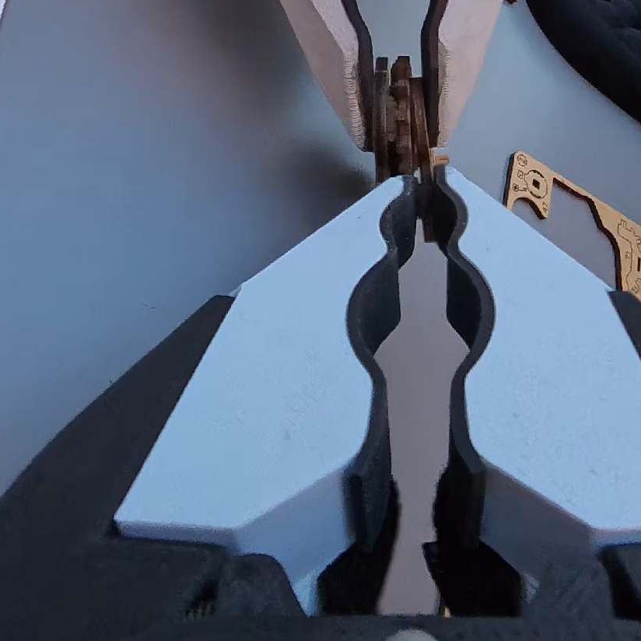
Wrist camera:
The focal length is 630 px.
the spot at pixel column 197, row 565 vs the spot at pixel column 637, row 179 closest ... the spot at pixel column 197, row 565
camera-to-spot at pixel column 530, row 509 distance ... 0.07 metres
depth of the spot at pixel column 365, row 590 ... 0.18 metres
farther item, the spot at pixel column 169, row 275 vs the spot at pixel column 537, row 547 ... the spot at pixel column 169, row 275
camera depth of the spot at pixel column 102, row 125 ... 0.16 metres
